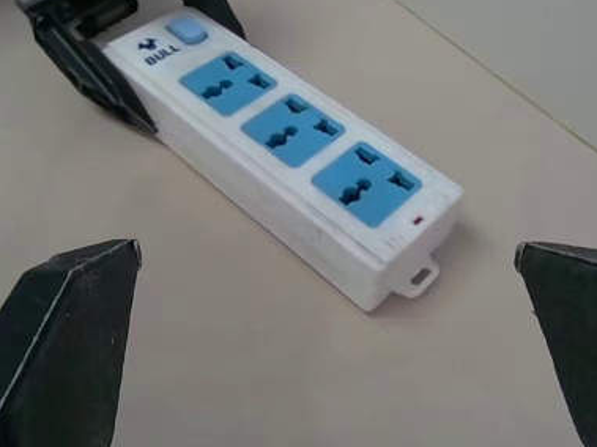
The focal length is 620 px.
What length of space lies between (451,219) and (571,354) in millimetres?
174

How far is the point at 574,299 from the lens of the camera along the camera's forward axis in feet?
0.290

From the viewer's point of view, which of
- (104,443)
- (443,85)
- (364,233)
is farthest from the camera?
(443,85)

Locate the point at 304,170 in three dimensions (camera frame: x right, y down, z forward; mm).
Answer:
(3, -22, 257)

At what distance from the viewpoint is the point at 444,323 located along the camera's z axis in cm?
26.4

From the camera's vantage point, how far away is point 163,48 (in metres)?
0.297

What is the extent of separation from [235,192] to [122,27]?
0.387 ft

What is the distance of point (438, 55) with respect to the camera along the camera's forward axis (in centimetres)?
38.1

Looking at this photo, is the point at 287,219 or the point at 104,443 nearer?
the point at 104,443

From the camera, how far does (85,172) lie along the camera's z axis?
294mm

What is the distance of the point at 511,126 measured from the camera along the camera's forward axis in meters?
0.349

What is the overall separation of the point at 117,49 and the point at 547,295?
25.1 centimetres

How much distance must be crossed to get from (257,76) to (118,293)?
0.696 ft

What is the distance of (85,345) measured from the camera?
77mm

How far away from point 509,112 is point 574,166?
4.7 cm

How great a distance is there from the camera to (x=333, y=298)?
265 mm

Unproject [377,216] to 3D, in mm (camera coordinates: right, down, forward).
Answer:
(31, -3, 246)

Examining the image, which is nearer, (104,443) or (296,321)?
(104,443)

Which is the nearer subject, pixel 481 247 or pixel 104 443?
pixel 104 443

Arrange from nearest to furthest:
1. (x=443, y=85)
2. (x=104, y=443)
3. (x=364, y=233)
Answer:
(x=104, y=443)
(x=364, y=233)
(x=443, y=85)

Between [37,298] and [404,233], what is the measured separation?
18.6 cm

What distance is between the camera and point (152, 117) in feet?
0.966

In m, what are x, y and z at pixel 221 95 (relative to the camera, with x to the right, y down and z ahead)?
(-0.035, -0.059, 0.280)
